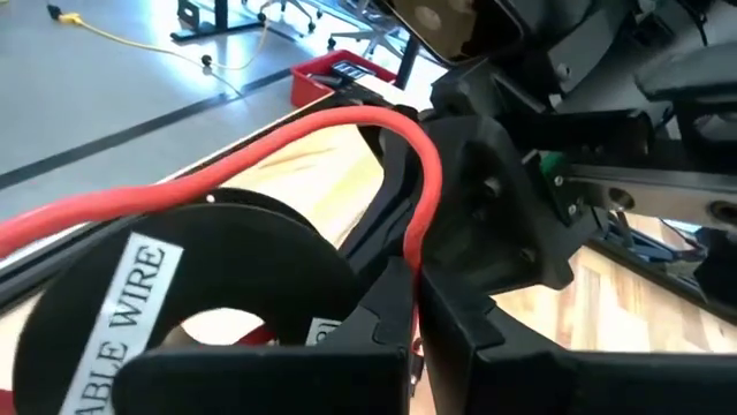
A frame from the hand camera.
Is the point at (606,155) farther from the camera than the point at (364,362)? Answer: Yes
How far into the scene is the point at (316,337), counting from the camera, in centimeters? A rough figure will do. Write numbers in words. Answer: Eight centimetres
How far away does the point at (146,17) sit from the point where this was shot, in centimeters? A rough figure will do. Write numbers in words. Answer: Two hundred forty-one centimetres
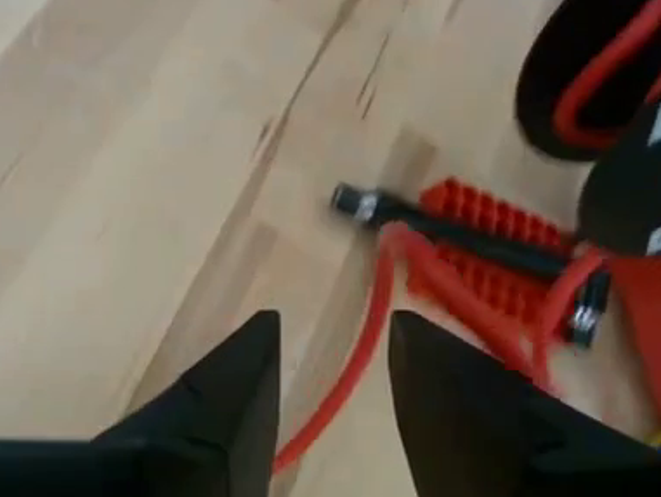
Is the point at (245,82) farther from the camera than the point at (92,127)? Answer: Yes
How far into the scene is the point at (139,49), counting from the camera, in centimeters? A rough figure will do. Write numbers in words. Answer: Nineteen centimetres
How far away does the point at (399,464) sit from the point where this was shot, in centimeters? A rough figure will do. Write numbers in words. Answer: Nineteen centimetres
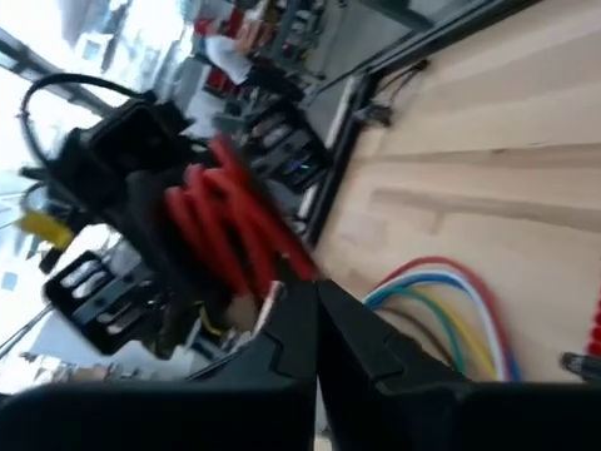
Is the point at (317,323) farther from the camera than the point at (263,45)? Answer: No
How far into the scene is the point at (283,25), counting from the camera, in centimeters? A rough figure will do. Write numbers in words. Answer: Four hundred fifty-three centimetres
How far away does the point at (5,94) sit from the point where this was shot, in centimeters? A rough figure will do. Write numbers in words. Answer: Three hundred twenty centimetres
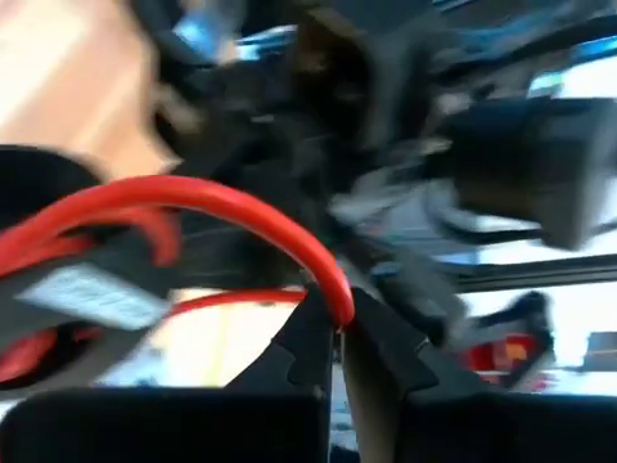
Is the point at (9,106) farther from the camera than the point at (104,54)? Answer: No
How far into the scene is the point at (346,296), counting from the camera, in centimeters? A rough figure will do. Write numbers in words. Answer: Eight centimetres
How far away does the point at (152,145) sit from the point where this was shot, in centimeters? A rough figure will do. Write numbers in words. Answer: Thirty-seven centimetres
